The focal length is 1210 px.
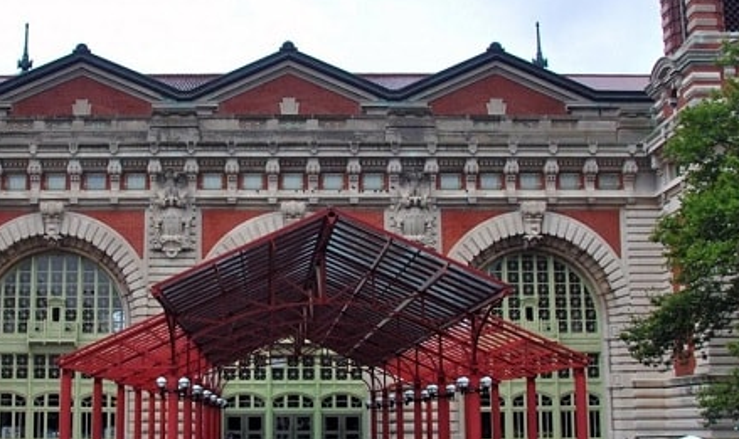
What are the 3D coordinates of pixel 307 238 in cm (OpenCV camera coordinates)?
(-146, 43, 2832)

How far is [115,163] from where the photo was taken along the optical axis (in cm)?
5410

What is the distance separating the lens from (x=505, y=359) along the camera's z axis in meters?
34.4

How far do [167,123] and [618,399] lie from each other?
24105mm

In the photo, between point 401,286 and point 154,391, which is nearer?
point 401,286

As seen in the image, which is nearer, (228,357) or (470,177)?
(228,357)

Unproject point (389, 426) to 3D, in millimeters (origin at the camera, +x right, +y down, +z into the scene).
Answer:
(907, 9455, 55765)

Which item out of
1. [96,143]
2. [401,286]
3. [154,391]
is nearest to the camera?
[401,286]

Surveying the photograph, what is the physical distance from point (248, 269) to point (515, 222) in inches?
1063

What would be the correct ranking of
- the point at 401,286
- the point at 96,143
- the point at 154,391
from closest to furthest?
the point at 401,286 → the point at 154,391 → the point at 96,143

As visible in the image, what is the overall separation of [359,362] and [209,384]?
20.9 feet

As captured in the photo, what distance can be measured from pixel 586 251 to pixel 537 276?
8.42 ft

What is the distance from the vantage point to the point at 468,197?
55227 mm

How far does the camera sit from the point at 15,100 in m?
57.2

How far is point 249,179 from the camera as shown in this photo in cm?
5492

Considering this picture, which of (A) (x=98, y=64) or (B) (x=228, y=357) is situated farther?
(A) (x=98, y=64)

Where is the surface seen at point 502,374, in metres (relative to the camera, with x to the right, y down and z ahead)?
(3.87, 4.51, 35.70)

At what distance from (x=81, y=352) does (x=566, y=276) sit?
30915 millimetres

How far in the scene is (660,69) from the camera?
55.5 meters

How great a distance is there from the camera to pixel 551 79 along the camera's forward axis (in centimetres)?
5874

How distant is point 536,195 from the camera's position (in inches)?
2193

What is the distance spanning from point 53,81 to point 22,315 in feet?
37.2

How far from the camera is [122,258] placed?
177 feet
